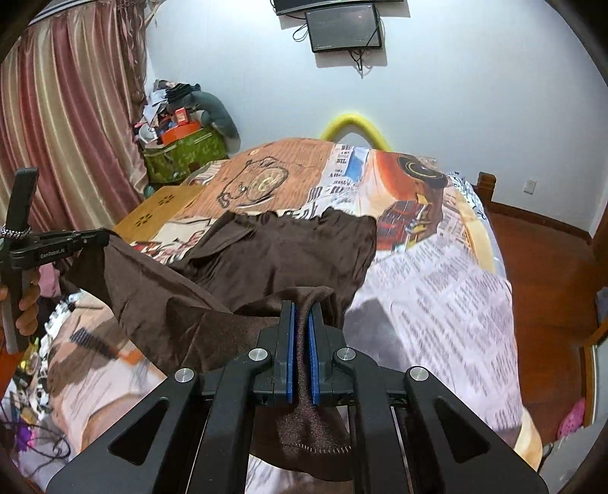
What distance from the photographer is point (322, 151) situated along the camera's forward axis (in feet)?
2.297

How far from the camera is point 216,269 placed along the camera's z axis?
0.334 m

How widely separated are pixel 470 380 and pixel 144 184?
2.107 m

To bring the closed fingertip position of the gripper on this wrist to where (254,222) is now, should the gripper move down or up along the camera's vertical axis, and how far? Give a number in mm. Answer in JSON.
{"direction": "up", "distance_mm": 93}

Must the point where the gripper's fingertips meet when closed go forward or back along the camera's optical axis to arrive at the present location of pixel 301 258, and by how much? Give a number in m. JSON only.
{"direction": "forward", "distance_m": 0.179}

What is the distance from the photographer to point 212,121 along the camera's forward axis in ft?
4.785

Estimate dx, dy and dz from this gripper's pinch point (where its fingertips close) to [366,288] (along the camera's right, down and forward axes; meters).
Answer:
(0.083, 0.006, 0.138)

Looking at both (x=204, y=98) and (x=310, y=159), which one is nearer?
(x=310, y=159)

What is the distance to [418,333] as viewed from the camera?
203 millimetres

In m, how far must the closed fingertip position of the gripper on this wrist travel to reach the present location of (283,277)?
0.157

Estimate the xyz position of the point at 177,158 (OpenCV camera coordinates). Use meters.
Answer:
(-0.830, -0.659, 1.401)

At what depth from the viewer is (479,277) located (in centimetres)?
21.8

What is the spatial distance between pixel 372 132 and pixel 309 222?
3.770 ft

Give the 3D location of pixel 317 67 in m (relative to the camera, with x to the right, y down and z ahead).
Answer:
(0.129, -1.108, 1.078)

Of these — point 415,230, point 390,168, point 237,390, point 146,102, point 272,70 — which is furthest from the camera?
point 146,102

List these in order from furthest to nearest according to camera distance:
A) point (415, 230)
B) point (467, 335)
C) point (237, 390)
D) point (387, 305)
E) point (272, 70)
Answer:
point (272, 70) → point (415, 230) → point (387, 305) → point (467, 335) → point (237, 390)

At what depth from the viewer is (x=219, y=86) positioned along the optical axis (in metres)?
1.367

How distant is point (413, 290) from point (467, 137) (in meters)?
1.340

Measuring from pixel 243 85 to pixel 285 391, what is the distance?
5.848 ft

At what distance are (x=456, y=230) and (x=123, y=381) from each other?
0.591 m

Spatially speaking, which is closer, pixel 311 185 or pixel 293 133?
pixel 311 185

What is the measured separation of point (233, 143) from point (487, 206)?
1752mm

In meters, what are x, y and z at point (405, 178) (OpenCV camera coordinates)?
(0.282, -0.192, 0.535)

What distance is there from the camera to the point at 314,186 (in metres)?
0.570

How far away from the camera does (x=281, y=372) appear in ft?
0.231

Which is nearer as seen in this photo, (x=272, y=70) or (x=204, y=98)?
(x=272, y=70)

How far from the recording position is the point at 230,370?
2.70 inches
